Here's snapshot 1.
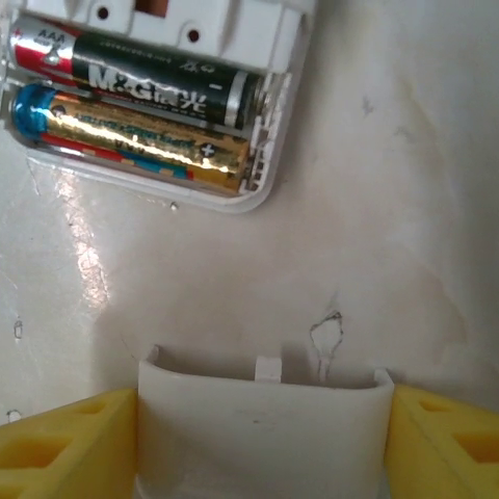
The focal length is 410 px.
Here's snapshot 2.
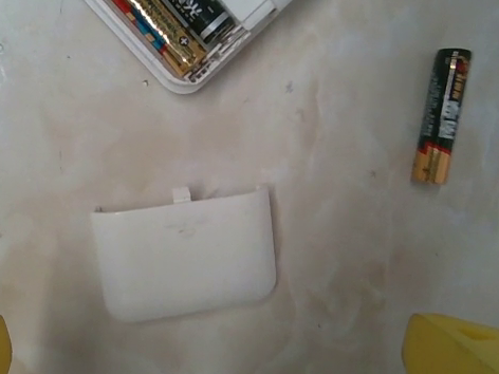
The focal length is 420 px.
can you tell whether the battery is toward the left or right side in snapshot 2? right
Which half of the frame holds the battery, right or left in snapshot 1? left
